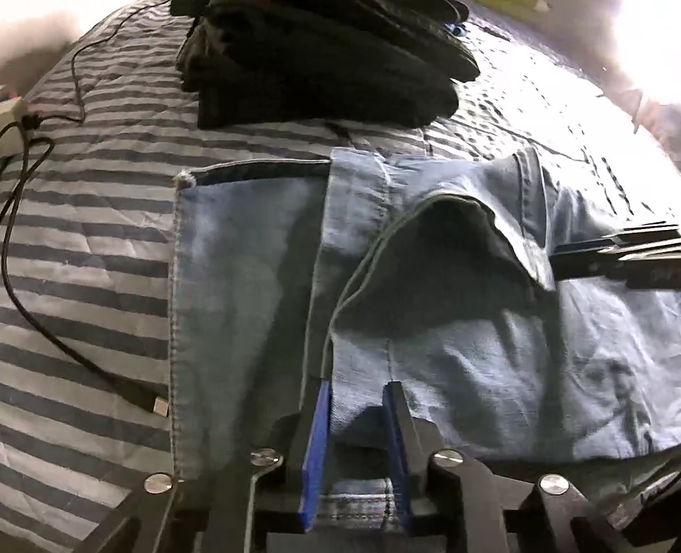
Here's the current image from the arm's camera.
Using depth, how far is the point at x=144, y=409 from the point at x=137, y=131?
0.213 m.
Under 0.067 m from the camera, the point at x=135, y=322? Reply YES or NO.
NO.
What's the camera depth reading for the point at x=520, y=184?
0.197 m.
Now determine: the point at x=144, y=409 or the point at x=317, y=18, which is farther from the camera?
The point at x=317, y=18.
